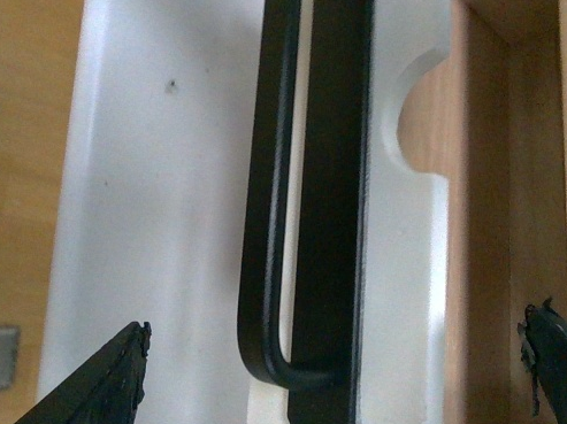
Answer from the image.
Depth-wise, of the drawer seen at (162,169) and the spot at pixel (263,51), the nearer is the spot at pixel (263,51).
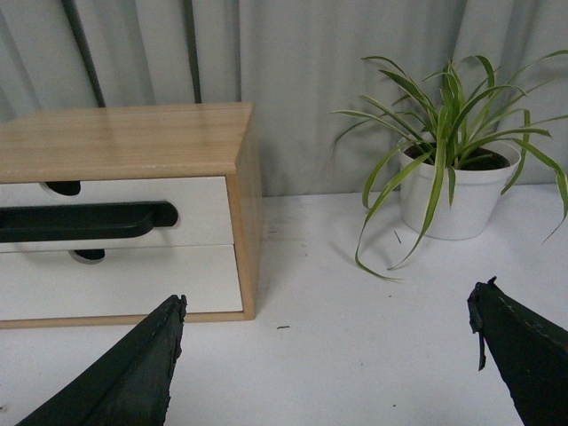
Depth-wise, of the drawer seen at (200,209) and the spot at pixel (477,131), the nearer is the drawer seen at (200,209).
